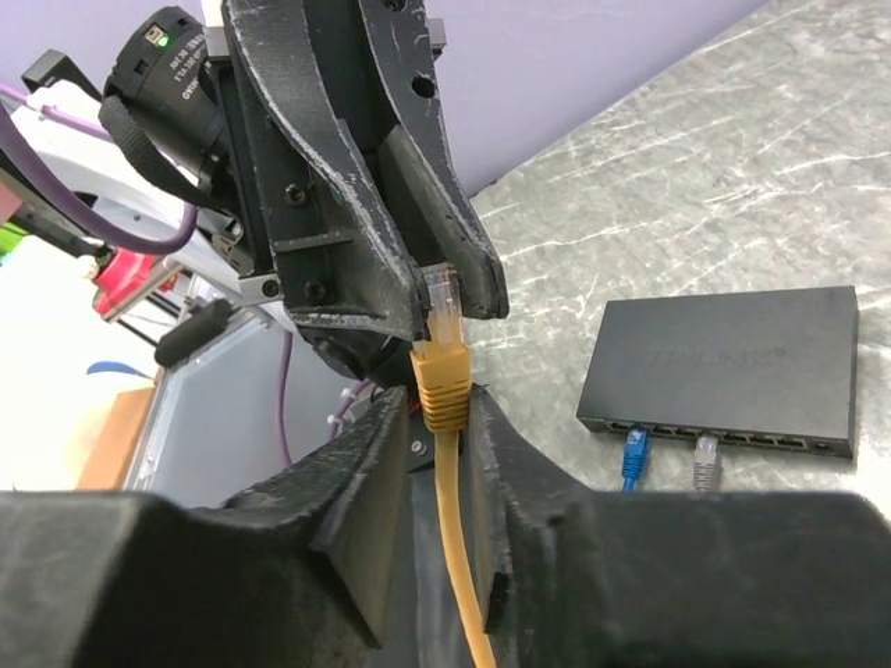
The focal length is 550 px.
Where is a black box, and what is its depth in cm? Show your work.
Pixel: (749, 368)
Opposite edges: (590, 366), (855, 372)
Size in pixels = √((855 − 590)² + (372 − 366)²) = 265 px
Actual size ≈ 15.8 cm
Distance from the camera = focal length × actual size / size in pixels = 550 × 15.8 / 265 = 32.8 cm
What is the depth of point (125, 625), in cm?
3.4
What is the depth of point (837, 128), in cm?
42.0
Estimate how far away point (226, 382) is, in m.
0.778
